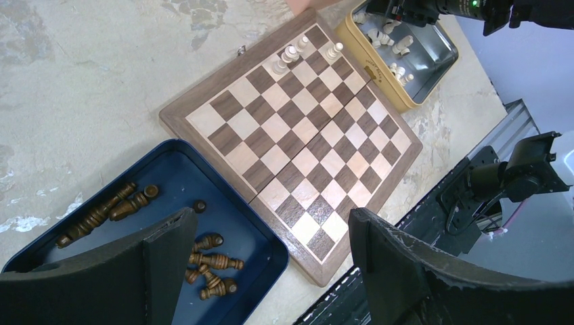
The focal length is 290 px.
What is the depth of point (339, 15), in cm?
49.5
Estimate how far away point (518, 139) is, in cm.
64.3
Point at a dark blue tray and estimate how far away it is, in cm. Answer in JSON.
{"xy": [172, 167], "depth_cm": 33.2}
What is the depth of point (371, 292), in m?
0.118
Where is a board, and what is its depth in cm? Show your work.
Pixel: (300, 132)
Edges: (232, 61), (376, 211)
Apparent span = sqrt((376 - 232)^2 + (211 - 61)^2) = 208 px
Physical span: about 28.3 cm
Distance = focal length * physical span / apparent span = 290 * 28.3 / 208 = 39.5 cm
